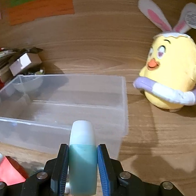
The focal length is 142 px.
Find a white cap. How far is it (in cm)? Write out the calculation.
Pixel: (82, 133)
Endpoints: (70, 132), (94, 133)
Span in pixels = √((94 - 70)² + (133 - 132)²) = 24 px
Real span ≈ 2.2 cm
Distance = focal length · real span / span in pixels = 142 · 2.2 / 24 = 13.0 cm
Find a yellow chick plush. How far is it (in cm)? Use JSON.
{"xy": [173, 72], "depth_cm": 21.7}
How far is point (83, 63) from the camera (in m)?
0.396
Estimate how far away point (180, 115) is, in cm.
27.1
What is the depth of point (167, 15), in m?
0.236
